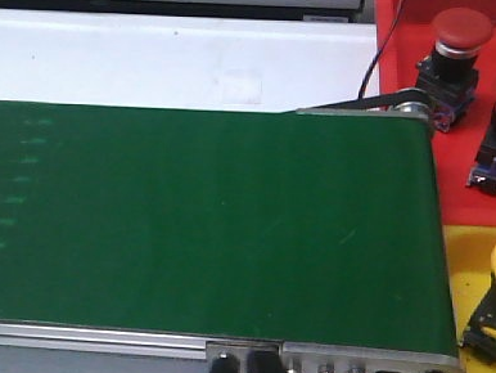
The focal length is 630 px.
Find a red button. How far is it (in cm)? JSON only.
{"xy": [463, 27], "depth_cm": 39.9}
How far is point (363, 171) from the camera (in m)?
0.339
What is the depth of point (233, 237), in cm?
31.5
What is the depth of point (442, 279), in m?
0.297
